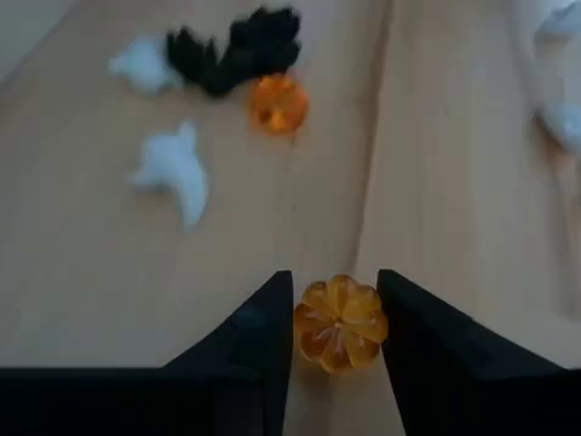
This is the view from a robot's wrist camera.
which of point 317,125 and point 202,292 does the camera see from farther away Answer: Point 317,125
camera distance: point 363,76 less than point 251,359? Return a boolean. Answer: False
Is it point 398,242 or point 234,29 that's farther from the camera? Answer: Point 234,29
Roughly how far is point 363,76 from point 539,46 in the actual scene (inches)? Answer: 4.5in
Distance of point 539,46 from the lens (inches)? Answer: 8.3in
